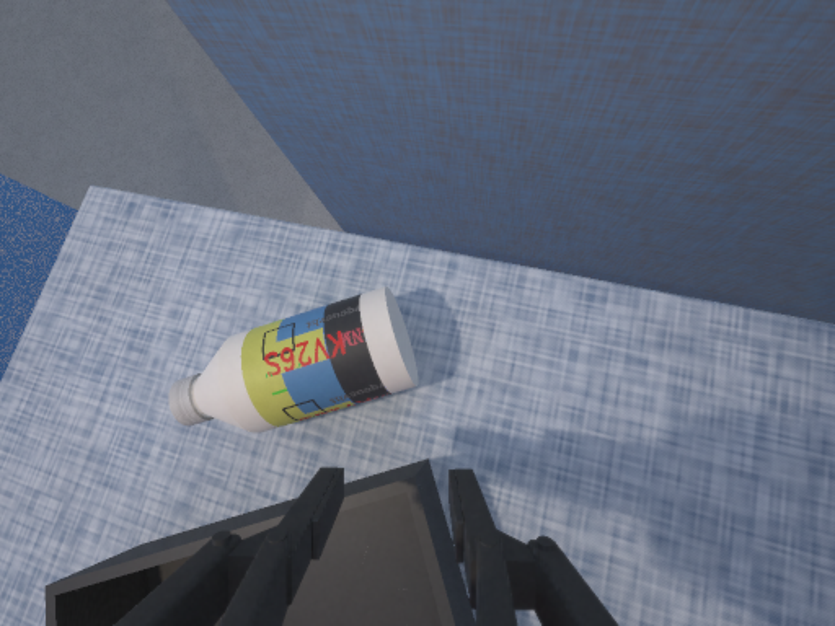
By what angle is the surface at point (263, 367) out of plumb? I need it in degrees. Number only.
88

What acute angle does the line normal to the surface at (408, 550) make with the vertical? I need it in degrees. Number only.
0

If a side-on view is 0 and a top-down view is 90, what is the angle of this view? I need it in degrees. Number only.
75

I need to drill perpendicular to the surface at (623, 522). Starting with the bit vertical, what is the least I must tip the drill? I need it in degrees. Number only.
0

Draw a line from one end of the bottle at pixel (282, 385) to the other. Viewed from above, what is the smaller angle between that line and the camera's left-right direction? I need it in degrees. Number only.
16

